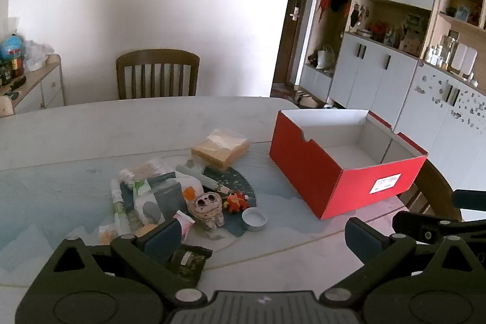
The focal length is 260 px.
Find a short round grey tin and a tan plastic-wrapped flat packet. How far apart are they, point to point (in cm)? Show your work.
Short round grey tin: at (254, 219), depth: about 39.8 cm
Tan plastic-wrapped flat packet: at (220, 149), depth: about 50.0 cm
Gap across the image: about 13.5 cm
Depth gap = 50.0 - 39.8 = 10.2 cm
Total distance = sqrt(gap across the image^2 + depth gap^2) = sqrt(13.5^2 + 10.2^2) = 16.9 cm
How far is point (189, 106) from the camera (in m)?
0.704
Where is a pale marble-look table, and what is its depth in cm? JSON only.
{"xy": [97, 134], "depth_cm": 51.8}
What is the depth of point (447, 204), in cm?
50.4
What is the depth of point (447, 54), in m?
1.633
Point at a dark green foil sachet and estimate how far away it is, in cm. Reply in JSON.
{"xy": [190, 261], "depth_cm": 28.7}
